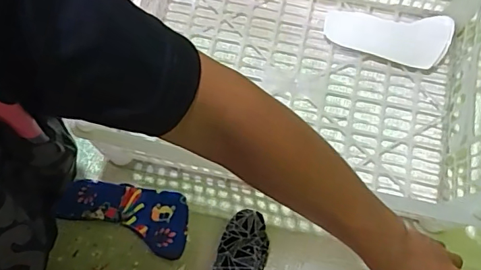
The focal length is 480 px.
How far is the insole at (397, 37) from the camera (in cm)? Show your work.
Edges: (323, 35), (452, 41)
Actual size ≈ 18.1 cm
Size in pixels = √((452 − 323)² + (41 − 35)²) = 129 px
Distance from the camera = focal length × actual size / size in pixels = 480 × 18.1 / 129 = 67.3 cm
